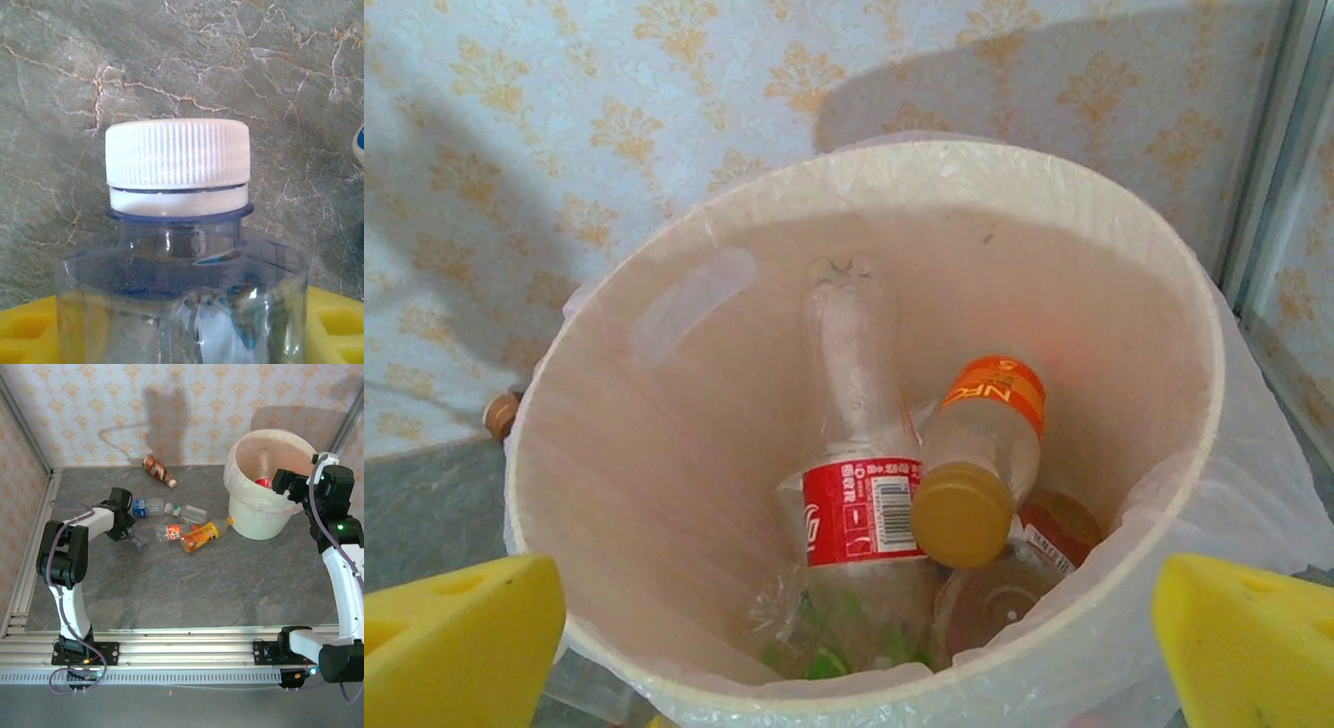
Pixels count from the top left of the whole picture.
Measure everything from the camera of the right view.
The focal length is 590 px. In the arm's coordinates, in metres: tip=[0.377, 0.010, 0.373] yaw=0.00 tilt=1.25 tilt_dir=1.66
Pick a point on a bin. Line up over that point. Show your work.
Bin: pixel (1122, 288)
Spot straight below the gripper: (922, 691)
Gap right in the picture ~ 0.093 m
Gap up in the picture ~ 0.159 m
Picture right, in the arm's axes = (cos(yaw), sin(yaw)) = (cos(0.00), sin(0.00)) = (1.000, 0.000)
Picture up, in the arm's axes = (-sin(yaw), cos(yaw)) = (0.000, 1.000)
Move = gap right * picture right + gap up * picture up = 0.093 * (1.000, 0.000) + 0.159 * (0.000, 1.000) = (0.093, 0.159) m
Goal = tip + move = (0.377, 0.010) + (0.093, 0.159) = (0.470, 0.169) m
Length of the move = sqrt(0.093**2 + 0.159**2) = 0.184 m
Lined up before moving (within 0.02 m)? 0.184 >= 0.02, so no
